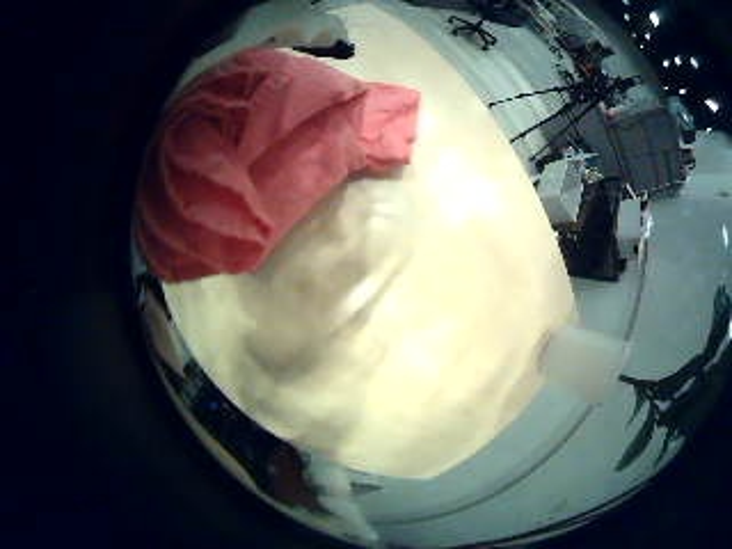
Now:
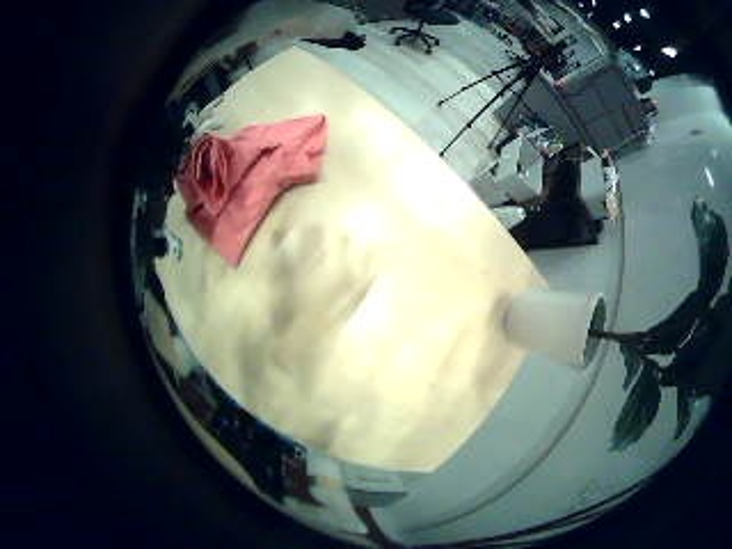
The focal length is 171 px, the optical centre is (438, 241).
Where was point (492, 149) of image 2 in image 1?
[533, 163]
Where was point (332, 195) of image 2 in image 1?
[420, 198]
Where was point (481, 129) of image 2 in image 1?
[528, 140]
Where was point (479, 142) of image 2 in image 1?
[523, 153]
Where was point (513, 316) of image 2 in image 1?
[552, 349]
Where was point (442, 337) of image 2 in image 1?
[492, 365]
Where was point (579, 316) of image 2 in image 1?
[613, 361]
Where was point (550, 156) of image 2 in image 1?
[588, 183]
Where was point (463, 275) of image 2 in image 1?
[525, 307]
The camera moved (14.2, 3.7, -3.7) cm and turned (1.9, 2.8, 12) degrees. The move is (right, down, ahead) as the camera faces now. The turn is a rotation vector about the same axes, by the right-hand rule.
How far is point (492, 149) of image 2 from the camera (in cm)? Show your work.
Same point in image 1: (533, 163)
Lens distortion: too large to triangulate
Depth: about 156.8 cm
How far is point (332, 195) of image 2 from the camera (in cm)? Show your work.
Same point in image 1: (420, 198)
Lens distortion: too large to triangulate
Depth: about 27.2 cm
